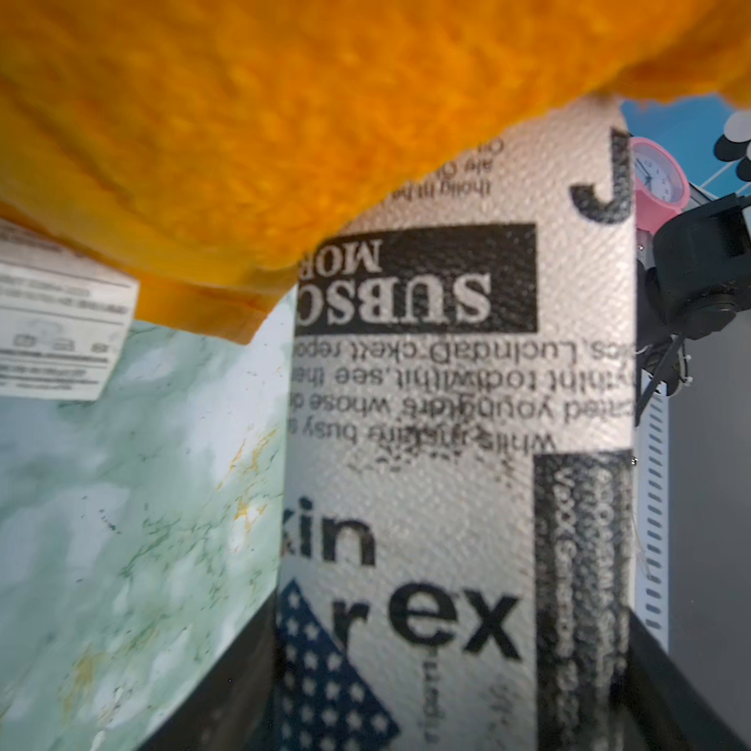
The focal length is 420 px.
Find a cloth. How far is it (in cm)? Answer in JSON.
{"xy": [205, 129], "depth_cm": 4.8}
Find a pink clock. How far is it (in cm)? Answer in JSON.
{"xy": [658, 176], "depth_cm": 54.1}
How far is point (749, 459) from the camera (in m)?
0.50
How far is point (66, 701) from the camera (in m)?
0.19
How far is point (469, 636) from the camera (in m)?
0.07
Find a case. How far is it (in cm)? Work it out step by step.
Location: (460, 403)
Opposite edges: (289, 417), (633, 430)
Span in the image = √((633 - 289)² + (430 - 417)²) = 344 px
Physical span ≈ 5.6 cm
Depth = focal length × physical span / span in the image = 420 × 5.6 / 344 = 6.8 cm
